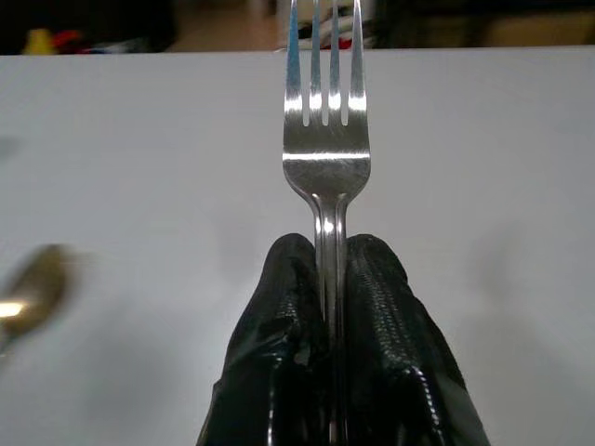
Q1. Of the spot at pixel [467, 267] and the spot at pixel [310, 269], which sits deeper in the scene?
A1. The spot at pixel [467, 267]

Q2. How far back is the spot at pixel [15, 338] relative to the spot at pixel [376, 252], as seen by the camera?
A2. 114 millimeters

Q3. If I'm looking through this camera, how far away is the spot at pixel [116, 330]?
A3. 207 millimeters

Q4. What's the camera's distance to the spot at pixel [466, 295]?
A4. 209 millimeters

